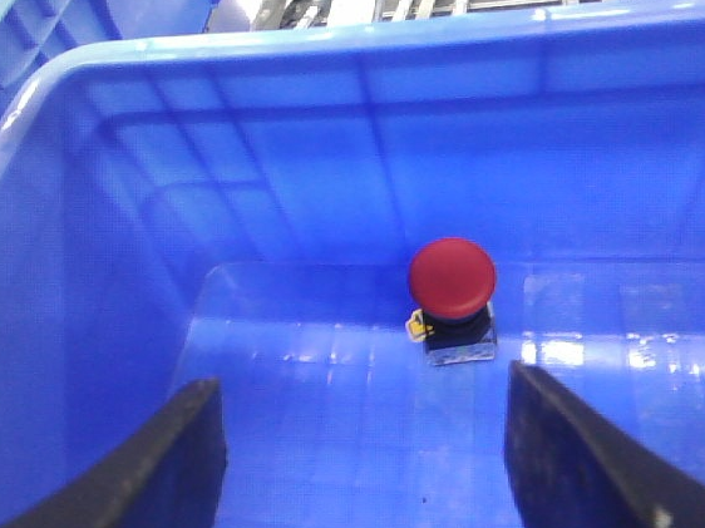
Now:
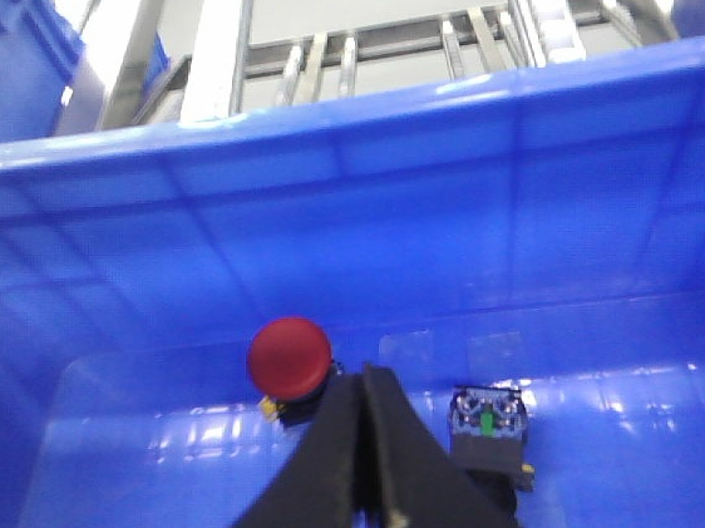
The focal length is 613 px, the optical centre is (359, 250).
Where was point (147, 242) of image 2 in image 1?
[318, 149]
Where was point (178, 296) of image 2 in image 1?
[332, 211]
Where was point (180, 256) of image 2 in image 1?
[345, 168]
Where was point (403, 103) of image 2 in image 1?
[629, 13]
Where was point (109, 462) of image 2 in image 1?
[249, 363]
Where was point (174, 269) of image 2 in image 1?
[337, 181]
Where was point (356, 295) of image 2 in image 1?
[511, 229]
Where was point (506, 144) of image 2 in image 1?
out of view
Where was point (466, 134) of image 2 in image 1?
[691, 54]
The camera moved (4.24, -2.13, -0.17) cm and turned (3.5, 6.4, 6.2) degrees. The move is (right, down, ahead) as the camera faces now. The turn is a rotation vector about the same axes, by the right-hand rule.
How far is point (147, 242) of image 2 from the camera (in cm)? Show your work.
Match in image 1: (318, 149)
Lens distortion: small
Without the rotation = (318, 149) rotated by (-3.5, -6.4, -6.2) degrees = (240, 195)
Disparity in x = 240 - 147 = 93 px
Pixels from centre = 240 - 359 = -119 px
Depth = (focal length * move right - pixels from centre * move ahead) / disparity = (613 * 4.24 - (-119) * (-0.17)) / 93 = (2599.12 - 20.23) / 93 = 2578.89 / 93 = 27.7 cm
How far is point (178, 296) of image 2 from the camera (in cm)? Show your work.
Match in image 1: (332, 211)
Lens distortion: small
Without the rotation = (332, 211) rotated by (-3.5, -6.4, -6.2) degrees = (261, 255)
Disparity in x = 261 - 178 = 83 px
Pixels from centre = 261 - 359 = -98 px
Depth = (focal length * move right - pixels from centre * move ahead) / disparity = (613 * 4.24 - (-98) * (-0.17)) / 83 = (2599.12 - 16.66) / 83 = 2582.46 / 83 = 31.1 cm
